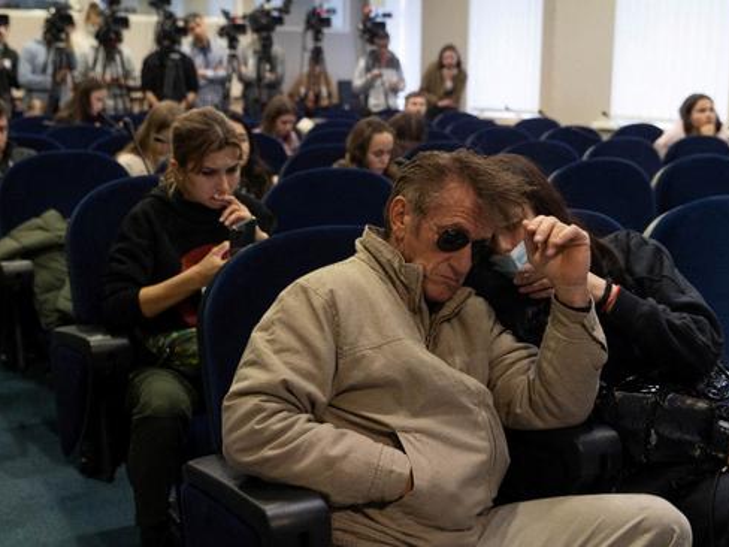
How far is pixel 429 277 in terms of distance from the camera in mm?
1691

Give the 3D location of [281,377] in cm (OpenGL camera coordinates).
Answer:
(-12, -15, -154)

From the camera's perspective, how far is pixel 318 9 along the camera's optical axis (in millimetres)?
10481

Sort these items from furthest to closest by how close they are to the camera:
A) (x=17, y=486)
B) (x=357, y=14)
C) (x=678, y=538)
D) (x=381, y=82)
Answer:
(x=357, y=14), (x=381, y=82), (x=17, y=486), (x=678, y=538)

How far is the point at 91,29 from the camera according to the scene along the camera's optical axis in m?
11.5

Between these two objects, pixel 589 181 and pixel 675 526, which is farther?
pixel 589 181

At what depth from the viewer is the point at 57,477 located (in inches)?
120

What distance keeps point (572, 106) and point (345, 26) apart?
5.43 m

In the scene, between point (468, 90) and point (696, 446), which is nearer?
point (696, 446)

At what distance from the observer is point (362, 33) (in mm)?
10519

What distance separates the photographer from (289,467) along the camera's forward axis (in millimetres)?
1504

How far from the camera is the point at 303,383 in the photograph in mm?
1557

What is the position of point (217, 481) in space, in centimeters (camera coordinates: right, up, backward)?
(-22, -30, -156)

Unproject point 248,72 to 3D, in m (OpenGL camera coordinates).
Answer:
(-1.07, 1.87, -9.92)

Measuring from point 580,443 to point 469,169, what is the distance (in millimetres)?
478

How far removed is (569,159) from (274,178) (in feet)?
5.12

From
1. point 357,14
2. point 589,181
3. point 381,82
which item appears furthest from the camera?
point 357,14

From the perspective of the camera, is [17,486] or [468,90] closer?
[17,486]

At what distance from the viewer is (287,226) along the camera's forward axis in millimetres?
3141

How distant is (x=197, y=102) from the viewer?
9.18m

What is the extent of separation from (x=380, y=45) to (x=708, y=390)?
845 centimetres

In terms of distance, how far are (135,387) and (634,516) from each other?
47.4 inches

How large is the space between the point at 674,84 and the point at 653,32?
1.76 ft
